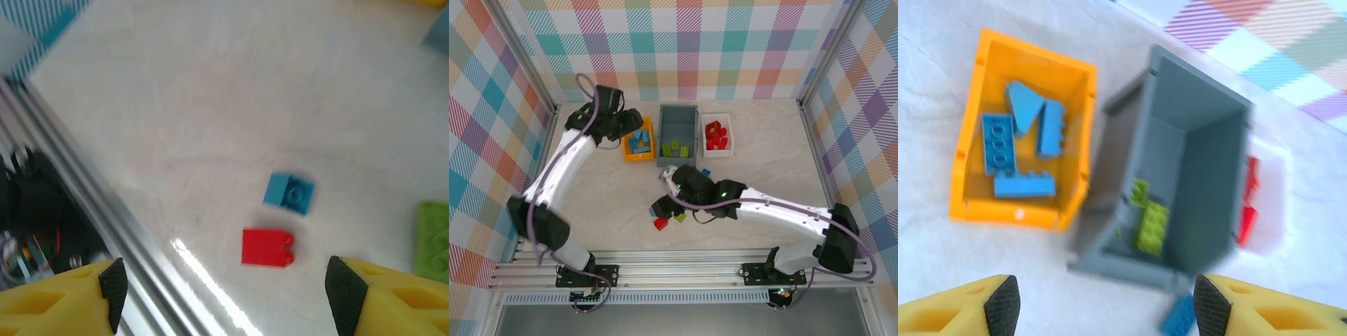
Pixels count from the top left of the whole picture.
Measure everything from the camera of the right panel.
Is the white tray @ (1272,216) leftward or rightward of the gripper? Right.
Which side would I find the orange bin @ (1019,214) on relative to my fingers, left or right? Left.
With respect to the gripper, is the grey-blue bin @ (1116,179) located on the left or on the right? Right.
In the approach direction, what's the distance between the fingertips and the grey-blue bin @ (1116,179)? 0.196 metres.
